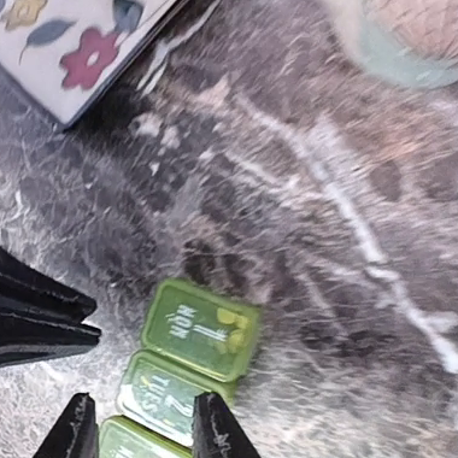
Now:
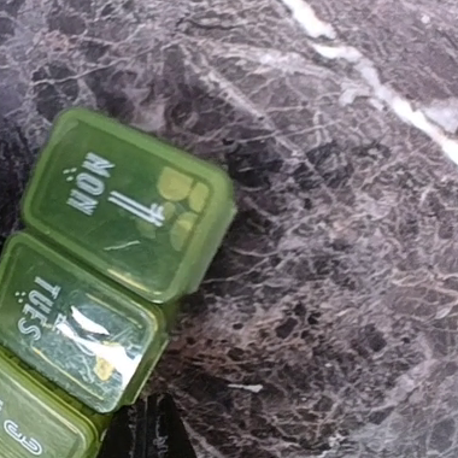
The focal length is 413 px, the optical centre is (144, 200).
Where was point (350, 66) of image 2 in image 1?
[388, 284]
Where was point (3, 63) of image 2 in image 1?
[162, 227]
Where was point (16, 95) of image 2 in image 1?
[170, 254]
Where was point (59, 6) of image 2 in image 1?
[210, 198]
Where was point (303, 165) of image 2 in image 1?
[345, 341]
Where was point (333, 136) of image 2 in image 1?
[367, 327]
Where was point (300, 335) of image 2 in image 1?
[321, 440]
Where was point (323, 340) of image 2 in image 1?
[334, 445]
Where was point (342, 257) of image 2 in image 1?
[356, 398]
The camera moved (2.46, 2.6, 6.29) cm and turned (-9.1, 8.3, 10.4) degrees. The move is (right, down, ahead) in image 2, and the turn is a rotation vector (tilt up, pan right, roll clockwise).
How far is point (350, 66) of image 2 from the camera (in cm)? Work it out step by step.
Match in image 1: (388, 284)
Lens distortion: too large to triangulate
Depth ≈ 8.7 cm
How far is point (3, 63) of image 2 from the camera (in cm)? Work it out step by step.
Match in image 1: (162, 227)
Lens distortion: too large to triangulate
Depth ≈ 11.7 cm
